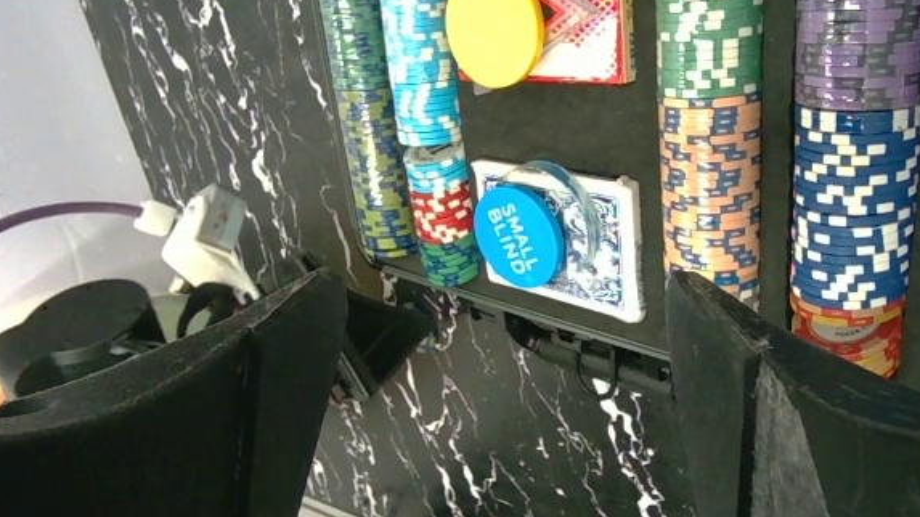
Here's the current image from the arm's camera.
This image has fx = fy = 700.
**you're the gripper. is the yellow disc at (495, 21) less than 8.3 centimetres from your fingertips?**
No

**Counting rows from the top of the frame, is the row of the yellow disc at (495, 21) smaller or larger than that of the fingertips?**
Smaller

